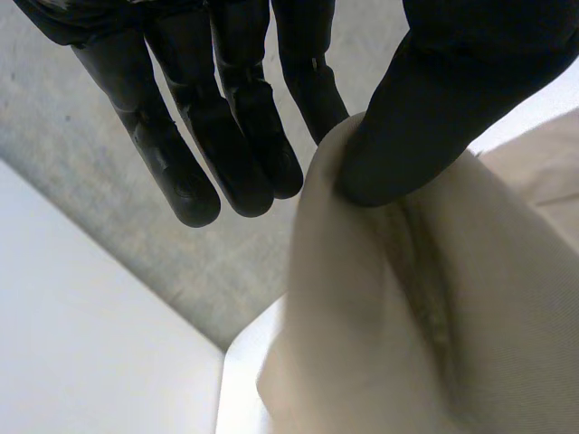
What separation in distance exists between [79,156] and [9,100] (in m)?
0.126

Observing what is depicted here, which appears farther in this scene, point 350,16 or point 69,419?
point 350,16

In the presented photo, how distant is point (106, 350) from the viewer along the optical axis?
472mm

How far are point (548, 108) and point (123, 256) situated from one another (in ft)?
2.377

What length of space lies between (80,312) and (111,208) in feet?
0.629

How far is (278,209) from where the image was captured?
0.637m

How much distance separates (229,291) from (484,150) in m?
0.497

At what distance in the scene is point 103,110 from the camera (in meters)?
0.568

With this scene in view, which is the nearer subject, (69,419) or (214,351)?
(69,419)

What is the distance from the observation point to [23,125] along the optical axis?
0.559 metres

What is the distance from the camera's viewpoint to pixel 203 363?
0.609m

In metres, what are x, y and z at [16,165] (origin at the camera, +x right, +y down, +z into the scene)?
(-0.446, -0.090, 0.573)

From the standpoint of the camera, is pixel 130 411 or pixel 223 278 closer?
pixel 130 411

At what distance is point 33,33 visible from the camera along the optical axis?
0.531 meters

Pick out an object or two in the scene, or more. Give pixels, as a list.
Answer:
- tan cloth (380, 317)

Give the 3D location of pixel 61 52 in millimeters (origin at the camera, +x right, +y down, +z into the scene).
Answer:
(-353, -257, 541)

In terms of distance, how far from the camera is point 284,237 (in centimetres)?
65.1

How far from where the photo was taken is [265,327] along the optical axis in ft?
2.082
